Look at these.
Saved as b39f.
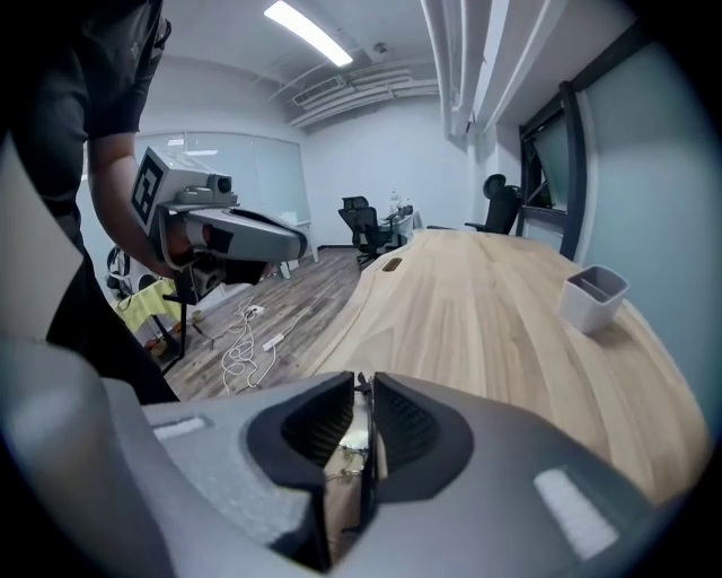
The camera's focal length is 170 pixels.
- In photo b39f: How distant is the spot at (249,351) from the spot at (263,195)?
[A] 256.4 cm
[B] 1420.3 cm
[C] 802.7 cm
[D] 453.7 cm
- A
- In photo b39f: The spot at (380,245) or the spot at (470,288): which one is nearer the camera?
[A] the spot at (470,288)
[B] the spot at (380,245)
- A
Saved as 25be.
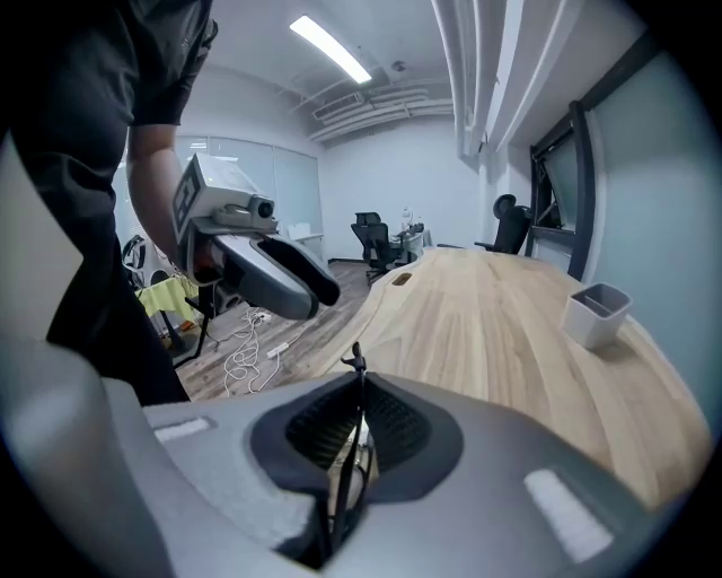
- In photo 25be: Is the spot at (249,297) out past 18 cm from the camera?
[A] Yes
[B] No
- B
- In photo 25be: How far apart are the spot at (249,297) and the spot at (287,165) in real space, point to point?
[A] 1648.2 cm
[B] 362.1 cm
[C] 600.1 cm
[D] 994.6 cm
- B
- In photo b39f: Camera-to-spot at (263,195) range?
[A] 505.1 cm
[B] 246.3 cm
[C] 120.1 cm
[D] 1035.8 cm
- B
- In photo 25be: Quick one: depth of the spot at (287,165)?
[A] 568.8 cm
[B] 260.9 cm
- B
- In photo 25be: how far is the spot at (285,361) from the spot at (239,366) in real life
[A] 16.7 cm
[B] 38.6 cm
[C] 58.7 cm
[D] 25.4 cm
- B
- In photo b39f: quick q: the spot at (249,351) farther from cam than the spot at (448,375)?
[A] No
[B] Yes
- B
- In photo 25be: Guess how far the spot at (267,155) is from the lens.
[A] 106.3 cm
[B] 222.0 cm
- B
